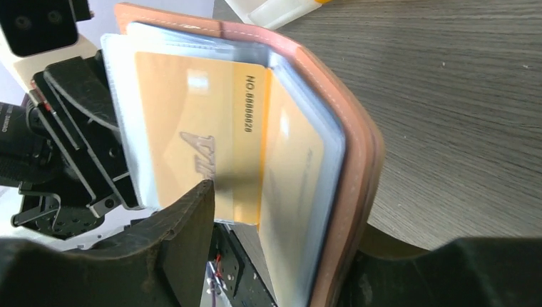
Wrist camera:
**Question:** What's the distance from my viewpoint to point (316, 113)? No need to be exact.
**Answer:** Roughly 8 cm.

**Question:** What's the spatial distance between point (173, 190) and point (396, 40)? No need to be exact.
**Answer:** Roughly 19 cm in a straight line.

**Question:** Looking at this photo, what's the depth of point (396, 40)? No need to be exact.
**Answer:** I'd say 23 cm.

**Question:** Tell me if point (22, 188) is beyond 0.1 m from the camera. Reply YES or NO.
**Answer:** YES

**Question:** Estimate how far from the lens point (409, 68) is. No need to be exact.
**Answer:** Estimated at 22 cm.

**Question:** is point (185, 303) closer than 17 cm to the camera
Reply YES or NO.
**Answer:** YES

